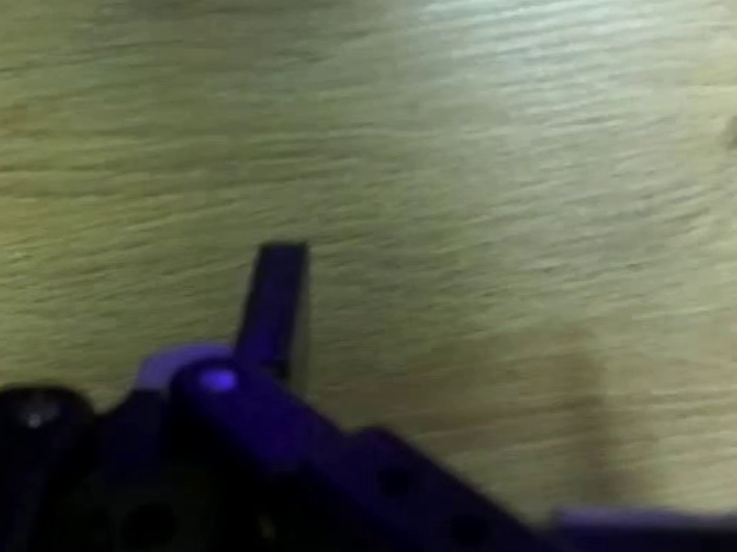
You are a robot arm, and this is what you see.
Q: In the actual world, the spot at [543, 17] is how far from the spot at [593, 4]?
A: about 0.013 m
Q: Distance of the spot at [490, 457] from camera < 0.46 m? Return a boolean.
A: true
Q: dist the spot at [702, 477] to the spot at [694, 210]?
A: about 0.071 m
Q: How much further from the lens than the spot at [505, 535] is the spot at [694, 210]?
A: about 0.181 m
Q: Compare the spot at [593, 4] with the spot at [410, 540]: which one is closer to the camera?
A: the spot at [410, 540]
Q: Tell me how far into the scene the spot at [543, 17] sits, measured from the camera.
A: about 0.261 m
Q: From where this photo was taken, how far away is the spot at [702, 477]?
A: about 0.278 m
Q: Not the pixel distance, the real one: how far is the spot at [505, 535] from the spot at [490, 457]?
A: about 0.191 m
